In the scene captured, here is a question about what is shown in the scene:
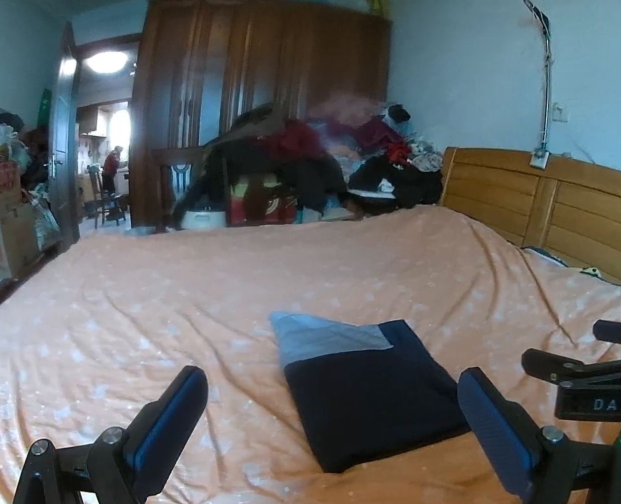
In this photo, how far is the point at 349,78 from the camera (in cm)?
209.1

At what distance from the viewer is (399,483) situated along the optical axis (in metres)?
0.270

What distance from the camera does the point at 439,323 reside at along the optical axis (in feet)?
2.181

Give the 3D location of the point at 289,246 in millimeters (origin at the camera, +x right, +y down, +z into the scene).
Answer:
(-81, -21, 1180)

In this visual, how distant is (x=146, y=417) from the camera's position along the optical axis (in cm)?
7.3

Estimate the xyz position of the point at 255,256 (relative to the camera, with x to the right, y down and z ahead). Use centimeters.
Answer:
(-19.1, 1.2, 106.3)

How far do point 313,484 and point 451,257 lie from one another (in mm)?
890

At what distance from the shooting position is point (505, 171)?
119.3 centimetres

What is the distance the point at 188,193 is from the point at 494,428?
76.72 inches

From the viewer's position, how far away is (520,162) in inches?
43.46

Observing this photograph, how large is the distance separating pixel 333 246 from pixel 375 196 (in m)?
0.551

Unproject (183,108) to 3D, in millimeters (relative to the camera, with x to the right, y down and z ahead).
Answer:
(-930, -1051, 1938)

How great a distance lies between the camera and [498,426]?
6.5cm

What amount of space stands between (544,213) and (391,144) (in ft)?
3.429

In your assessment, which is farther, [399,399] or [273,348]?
[273,348]

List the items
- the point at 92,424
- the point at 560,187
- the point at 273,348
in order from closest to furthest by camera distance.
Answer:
the point at 92,424 < the point at 273,348 < the point at 560,187

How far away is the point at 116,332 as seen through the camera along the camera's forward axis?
55.3cm

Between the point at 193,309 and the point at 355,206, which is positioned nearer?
the point at 193,309

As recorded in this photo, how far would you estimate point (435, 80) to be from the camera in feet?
5.395

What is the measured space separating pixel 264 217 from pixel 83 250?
1091 millimetres

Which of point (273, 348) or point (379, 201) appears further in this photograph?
point (379, 201)

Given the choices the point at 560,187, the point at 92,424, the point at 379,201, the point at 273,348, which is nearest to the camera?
the point at 92,424

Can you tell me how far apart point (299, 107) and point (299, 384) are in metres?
2.071
